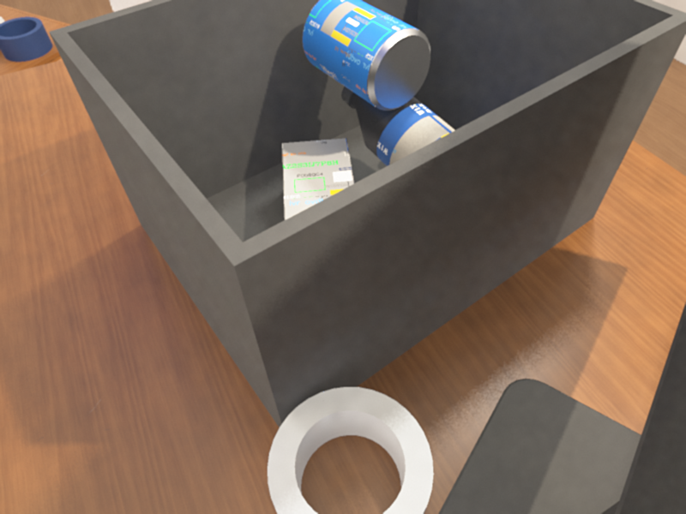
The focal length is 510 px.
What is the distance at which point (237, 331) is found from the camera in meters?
0.341

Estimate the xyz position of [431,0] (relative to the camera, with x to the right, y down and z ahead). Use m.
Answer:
(0.102, -0.294, 0.585)

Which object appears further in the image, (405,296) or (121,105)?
(405,296)

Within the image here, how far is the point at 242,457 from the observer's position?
1.321 feet

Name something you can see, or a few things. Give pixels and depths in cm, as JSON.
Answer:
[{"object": "can", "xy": [367, 51], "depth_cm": 43.5}]

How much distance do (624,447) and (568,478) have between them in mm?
54

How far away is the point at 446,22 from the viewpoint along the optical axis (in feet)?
1.913

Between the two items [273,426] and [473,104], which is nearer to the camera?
[273,426]

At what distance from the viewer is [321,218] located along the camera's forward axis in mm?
263

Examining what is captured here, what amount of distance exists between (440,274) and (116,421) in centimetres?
29.3

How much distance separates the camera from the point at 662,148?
1935mm

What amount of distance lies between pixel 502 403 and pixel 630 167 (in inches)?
14.47

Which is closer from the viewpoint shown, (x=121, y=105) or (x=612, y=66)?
(x=121, y=105)

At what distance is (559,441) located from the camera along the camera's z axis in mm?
394

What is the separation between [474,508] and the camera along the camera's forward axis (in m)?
0.366

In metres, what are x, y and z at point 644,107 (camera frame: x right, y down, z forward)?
(0.263, -0.130, 0.445)

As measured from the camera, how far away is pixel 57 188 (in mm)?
613

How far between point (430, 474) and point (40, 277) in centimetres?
43.0
